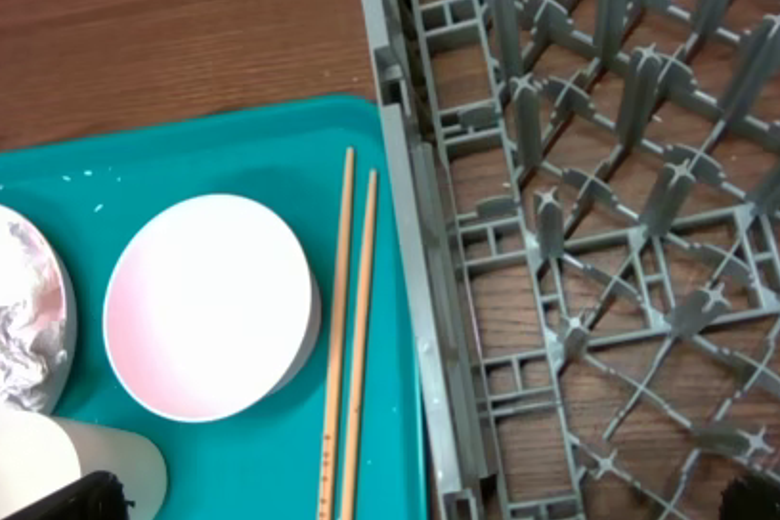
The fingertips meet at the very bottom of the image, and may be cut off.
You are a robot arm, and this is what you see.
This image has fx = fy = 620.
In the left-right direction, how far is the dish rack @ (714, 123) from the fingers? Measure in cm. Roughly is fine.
16 right
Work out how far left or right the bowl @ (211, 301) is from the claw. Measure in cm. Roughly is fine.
12 left
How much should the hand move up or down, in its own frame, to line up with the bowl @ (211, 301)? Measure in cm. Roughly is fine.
9 down
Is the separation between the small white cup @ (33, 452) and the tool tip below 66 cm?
yes
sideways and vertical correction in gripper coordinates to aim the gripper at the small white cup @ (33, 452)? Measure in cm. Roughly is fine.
18 left, 12 down
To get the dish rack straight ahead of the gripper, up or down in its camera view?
up
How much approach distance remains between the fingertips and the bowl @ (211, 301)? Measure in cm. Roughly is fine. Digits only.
25
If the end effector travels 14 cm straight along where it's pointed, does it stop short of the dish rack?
yes
